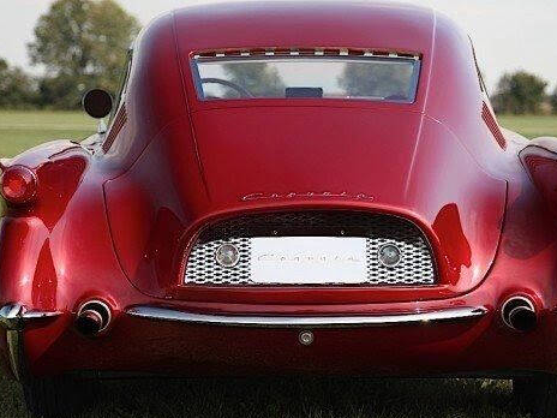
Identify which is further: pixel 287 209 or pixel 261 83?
pixel 261 83

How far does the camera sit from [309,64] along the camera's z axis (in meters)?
4.30

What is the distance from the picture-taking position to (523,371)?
11.8ft

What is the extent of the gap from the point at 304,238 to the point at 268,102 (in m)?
0.71

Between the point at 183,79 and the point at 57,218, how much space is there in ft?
2.50

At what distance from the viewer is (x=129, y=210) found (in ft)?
12.3

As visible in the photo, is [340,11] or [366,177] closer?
[366,177]

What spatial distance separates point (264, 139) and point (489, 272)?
0.90 meters

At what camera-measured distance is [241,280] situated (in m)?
3.49

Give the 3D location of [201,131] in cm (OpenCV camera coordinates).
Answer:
(-28, -28, 388)

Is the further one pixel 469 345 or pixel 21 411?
pixel 21 411

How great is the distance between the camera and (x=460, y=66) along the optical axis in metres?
4.31

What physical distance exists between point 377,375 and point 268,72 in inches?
55.4

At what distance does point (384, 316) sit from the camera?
345 cm

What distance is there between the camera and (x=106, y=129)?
16.2 ft

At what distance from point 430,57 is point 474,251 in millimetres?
1020

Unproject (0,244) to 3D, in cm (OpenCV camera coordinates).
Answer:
(-97, 12, 376)

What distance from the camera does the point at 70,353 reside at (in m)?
3.64

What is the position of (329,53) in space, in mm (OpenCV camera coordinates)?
(204, -622, 4310)

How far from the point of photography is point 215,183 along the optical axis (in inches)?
142

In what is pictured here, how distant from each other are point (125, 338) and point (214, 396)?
931 millimetres
